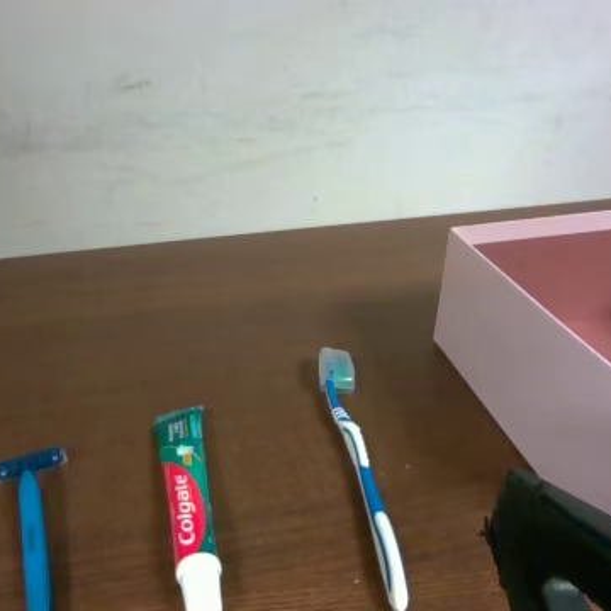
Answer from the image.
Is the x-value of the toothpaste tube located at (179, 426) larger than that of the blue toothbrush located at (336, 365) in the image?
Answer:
no
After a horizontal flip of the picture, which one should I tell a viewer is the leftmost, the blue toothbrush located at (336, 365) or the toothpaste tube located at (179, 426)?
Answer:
the blue toothbrush
